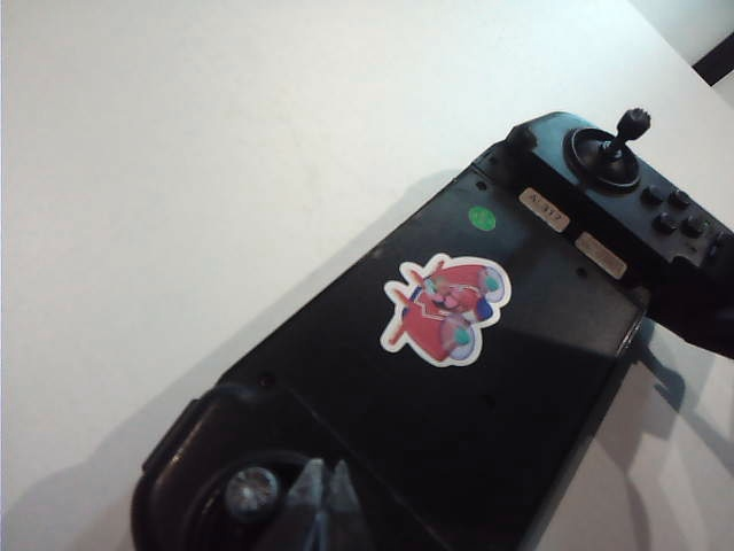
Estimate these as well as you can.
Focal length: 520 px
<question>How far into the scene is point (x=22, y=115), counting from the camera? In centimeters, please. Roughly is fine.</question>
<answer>15 centimetres</answer>
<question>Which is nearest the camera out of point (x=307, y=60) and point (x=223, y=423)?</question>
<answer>point (x=223, y=423)</answer>
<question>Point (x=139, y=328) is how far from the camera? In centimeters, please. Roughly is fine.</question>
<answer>14 centimetres</answer>
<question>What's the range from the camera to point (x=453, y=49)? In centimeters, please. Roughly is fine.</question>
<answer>26 centimetres</answer>
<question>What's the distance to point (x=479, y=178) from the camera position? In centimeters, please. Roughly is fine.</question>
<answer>19 centimetres</answer>
